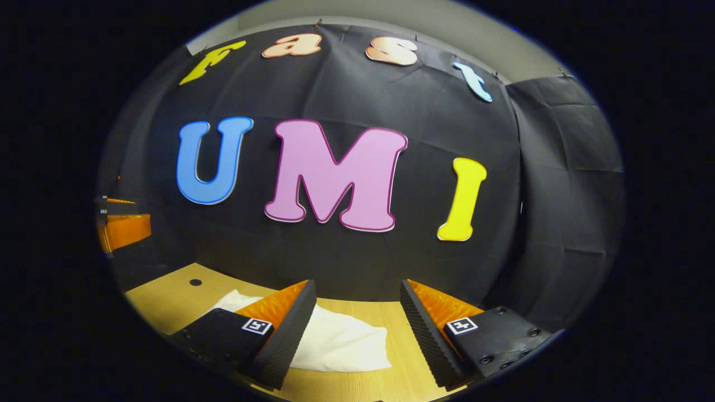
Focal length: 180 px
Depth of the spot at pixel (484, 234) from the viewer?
Somewhere near 56.1 centimeters.
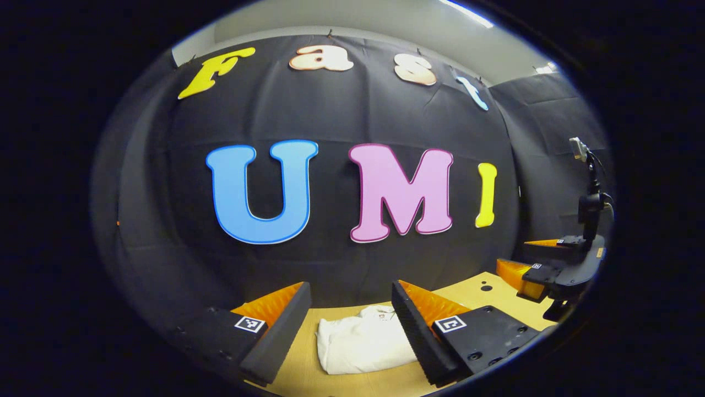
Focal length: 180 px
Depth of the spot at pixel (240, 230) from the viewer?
Somewhere near 42.9 centimeters.
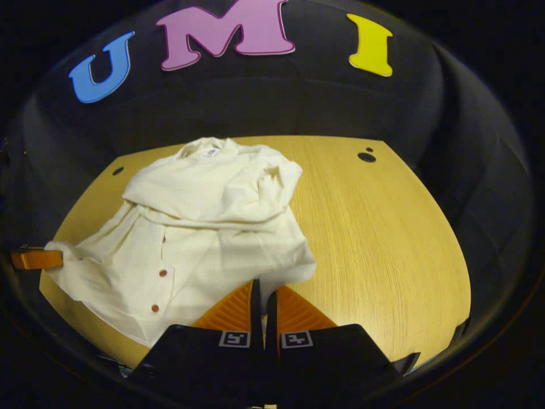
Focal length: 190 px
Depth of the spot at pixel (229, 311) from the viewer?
Somewhere near 9.4 centimeters.
